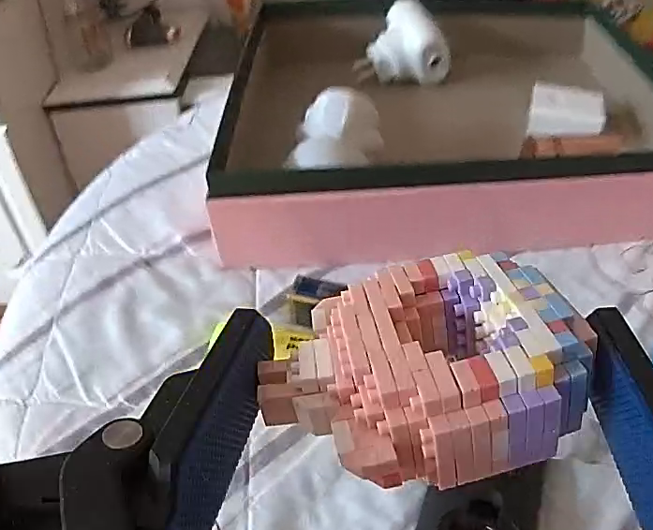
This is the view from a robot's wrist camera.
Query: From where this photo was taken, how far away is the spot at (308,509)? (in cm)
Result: 20.3 cm
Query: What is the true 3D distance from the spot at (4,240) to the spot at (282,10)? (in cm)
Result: 94.3 cm
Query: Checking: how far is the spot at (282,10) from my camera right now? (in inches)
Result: 16.5 in
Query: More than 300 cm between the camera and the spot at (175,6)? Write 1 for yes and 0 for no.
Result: 0
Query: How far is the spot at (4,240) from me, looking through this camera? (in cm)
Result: 108.5 cm
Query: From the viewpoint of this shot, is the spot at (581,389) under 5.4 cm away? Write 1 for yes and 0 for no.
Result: 0
